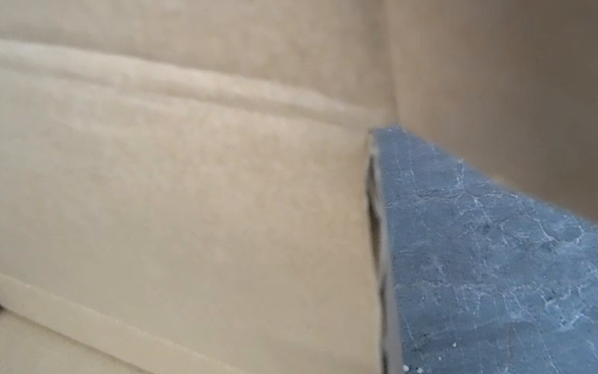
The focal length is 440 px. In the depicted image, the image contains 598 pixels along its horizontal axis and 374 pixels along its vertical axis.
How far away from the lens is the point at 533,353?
0.705ft

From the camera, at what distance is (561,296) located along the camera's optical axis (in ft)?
0.73

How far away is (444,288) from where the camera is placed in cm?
24.7

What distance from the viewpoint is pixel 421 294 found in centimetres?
24.8

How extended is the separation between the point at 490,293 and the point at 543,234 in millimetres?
49

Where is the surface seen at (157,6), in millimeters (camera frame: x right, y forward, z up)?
(-18, 61, 22)

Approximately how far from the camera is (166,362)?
0.24 meters

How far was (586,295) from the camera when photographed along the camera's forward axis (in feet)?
0.72

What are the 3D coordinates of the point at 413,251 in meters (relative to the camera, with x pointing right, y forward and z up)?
(0.071, 0.263, -0.037)

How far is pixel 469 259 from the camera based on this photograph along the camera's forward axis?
250 millimetres

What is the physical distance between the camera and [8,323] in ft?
1.05

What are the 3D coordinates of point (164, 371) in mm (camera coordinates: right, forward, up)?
(-64, 253, -87)

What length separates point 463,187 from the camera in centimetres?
27.5
